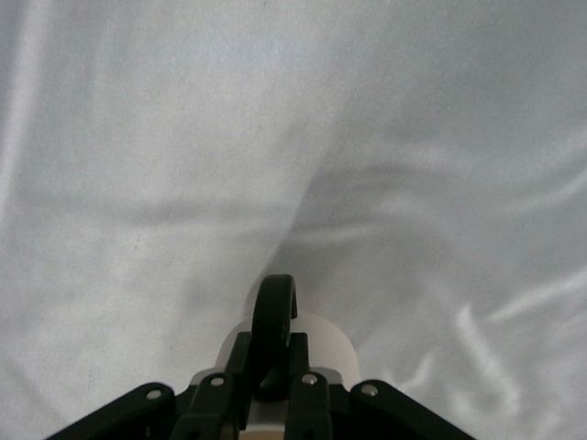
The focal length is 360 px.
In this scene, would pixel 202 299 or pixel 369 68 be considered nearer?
pixel 369 68

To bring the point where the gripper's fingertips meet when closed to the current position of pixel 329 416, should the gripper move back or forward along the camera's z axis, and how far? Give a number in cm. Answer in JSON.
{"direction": "back", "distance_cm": 7.2}

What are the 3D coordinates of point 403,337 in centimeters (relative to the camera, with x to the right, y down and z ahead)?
(7.5, 8.1, 24.5)

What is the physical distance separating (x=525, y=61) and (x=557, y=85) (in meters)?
0.022

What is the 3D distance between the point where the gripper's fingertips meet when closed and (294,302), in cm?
3.3

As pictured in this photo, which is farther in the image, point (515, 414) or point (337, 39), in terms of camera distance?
point (515, 414)

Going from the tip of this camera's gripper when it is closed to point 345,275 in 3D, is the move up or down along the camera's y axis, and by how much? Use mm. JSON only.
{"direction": "up", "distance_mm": 25}

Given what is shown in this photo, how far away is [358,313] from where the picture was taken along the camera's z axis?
239mm

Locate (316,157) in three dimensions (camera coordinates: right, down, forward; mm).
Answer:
(12, -36, 201)

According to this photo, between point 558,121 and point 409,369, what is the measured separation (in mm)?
184

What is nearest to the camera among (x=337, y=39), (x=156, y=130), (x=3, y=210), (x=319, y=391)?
(x=319, y=391)

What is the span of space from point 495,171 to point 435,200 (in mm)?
36

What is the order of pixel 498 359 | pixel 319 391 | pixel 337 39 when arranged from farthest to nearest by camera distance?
1. pixel 498 359
2. pixel 337 39
3. pixel 319 391

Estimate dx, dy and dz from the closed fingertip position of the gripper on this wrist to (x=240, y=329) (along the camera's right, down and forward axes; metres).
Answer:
(-0.021, 0.003, 0.042)

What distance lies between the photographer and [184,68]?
185mm

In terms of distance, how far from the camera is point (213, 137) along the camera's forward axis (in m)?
0.199

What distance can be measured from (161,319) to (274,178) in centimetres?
13.1

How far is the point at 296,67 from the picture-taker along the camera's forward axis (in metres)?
0.183

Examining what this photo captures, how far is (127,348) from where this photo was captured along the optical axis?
259 millimetres

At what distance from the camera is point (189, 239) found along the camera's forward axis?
223 mm

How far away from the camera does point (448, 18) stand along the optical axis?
172 millimetres

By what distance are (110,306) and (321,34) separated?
22.0cm

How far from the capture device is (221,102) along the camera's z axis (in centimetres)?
19.1

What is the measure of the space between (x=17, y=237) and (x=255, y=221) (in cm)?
15.6

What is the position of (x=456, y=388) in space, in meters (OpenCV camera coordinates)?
(0.119, 0.124, 0.262)

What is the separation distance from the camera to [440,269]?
0.735ft
